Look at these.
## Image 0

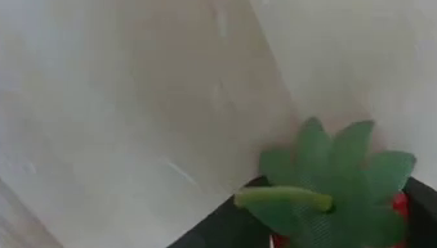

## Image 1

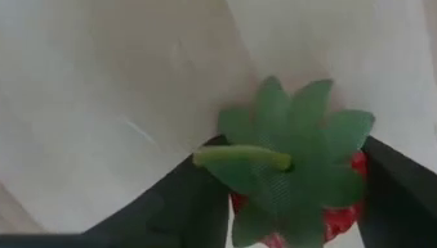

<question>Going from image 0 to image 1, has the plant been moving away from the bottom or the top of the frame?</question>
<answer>the bottom</answer>
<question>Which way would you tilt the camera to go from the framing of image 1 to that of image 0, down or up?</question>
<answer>up</answer>
